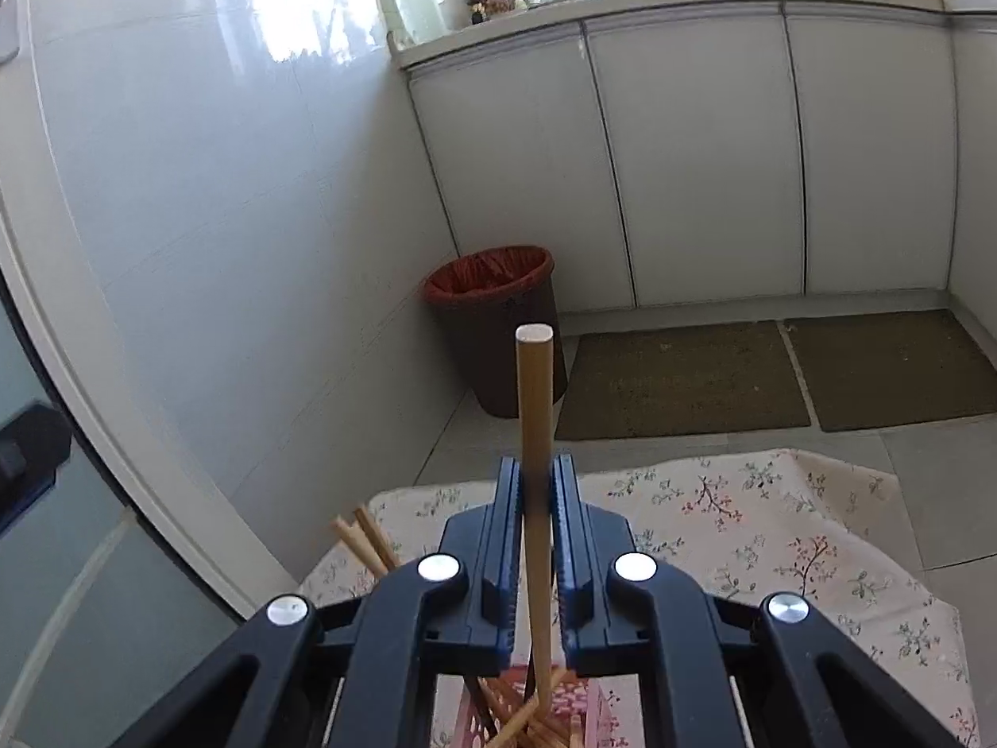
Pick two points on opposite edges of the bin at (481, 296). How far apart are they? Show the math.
Physical span ≈ 22.8 cm
Opposite edges: (451, 352), (556, 309)
Span in pixels = √((556 - 451)² + (352 - 309)²) = 113 px
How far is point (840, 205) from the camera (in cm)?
85.7
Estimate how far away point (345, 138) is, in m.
0.75
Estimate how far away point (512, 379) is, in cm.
96.9
